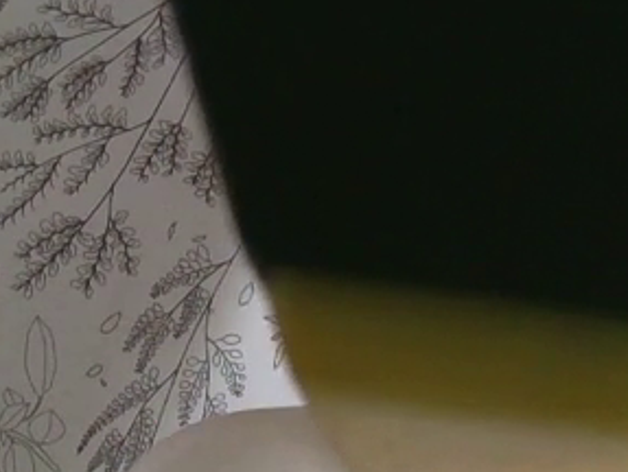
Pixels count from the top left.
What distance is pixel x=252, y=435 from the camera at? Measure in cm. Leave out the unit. 7.0
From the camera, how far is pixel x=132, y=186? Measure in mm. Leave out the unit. 242
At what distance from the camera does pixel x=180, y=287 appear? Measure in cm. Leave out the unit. 23.3
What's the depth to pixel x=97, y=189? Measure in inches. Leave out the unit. 9.6
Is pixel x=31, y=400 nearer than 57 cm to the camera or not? Yes
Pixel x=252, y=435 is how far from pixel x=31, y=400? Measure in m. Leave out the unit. 0.179
